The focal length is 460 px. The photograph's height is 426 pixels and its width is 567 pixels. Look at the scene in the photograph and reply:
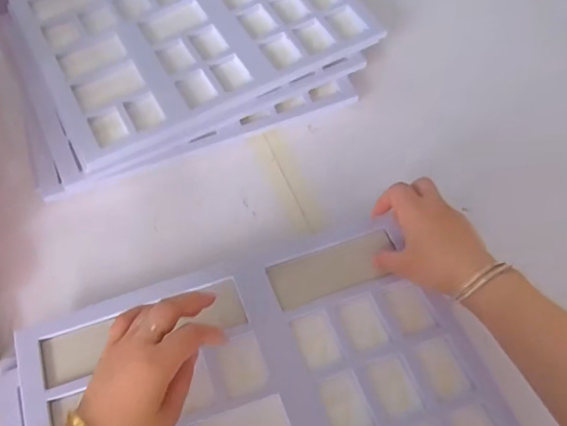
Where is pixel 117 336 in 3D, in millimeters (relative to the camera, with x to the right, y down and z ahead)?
(-132, 98, 340)

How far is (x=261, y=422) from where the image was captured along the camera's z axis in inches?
15.97

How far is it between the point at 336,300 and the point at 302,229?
0.12m

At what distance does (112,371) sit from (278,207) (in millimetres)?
315

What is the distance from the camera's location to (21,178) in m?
0.57

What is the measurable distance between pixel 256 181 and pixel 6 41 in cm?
44.9

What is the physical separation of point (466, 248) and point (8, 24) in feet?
2.29

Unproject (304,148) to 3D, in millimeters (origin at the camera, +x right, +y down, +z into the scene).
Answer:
(22, -80, 626)

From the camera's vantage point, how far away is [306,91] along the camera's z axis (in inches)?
25.54

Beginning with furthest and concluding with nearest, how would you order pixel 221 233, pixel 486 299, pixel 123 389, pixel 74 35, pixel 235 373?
1. pixel 74 35
2. pixel 221 233
3. pixel 235 373
4. pixel 486 299
5. pixel 123 389

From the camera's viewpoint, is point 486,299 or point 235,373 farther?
point 235,373

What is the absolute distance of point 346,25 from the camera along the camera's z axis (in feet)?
2.20

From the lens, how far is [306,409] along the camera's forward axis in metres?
0.41

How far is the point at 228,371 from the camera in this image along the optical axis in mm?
430

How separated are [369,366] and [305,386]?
0.07 meters

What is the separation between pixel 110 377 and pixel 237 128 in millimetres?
385

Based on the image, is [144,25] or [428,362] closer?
[428,362]

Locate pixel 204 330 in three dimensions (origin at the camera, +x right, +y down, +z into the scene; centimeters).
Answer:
(-6.3, 9.3, 34.8)

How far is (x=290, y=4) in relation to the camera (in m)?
0.69

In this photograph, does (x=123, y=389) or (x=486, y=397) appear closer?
(x=123, y=389)

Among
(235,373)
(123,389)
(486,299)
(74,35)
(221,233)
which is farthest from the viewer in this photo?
(74,35)

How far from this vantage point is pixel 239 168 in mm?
602

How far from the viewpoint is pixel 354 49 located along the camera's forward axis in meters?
0.67
